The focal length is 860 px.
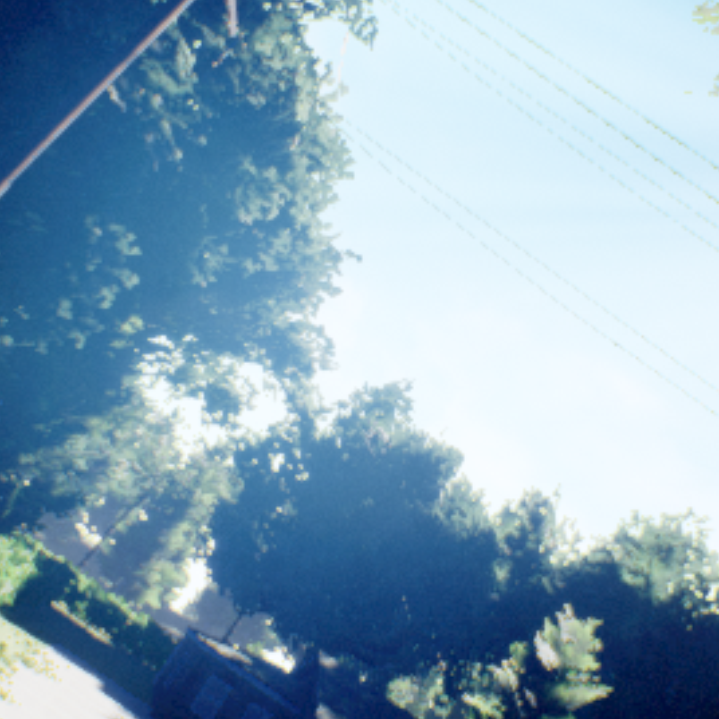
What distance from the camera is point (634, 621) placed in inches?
1619

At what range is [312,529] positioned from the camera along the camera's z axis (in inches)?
2336

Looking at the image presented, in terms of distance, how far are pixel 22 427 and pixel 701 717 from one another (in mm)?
34843

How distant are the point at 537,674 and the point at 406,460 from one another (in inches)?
1443

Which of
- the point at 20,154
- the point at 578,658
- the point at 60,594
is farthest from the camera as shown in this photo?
the point at 60,594

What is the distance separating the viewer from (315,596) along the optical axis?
58.0m

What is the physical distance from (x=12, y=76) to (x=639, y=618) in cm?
3637

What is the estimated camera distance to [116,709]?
30533 mm

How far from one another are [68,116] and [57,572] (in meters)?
42.2

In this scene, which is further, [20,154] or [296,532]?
[296,532]

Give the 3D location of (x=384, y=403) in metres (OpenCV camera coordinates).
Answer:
(1.80, 2.99, 59.59)

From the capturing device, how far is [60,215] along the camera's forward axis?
37235 mm

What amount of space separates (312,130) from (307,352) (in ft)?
46.3

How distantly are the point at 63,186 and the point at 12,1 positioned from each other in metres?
7.09

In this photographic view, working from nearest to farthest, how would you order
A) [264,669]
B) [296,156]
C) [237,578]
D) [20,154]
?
[20,154]
[264,669]
[296,156]
[237,578]

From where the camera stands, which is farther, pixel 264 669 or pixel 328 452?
pixel 328 452

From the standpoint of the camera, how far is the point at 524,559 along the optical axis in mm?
44806

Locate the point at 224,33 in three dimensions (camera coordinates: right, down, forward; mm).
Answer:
(-5899, -14270, 37228)

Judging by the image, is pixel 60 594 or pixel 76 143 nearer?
pixel 76 143

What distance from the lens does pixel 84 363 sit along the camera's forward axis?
44.3 m

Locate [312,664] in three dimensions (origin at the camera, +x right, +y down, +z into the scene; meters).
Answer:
(-2.05, 13.40, 38.41)

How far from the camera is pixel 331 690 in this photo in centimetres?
3368

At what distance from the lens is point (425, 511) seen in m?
53.7
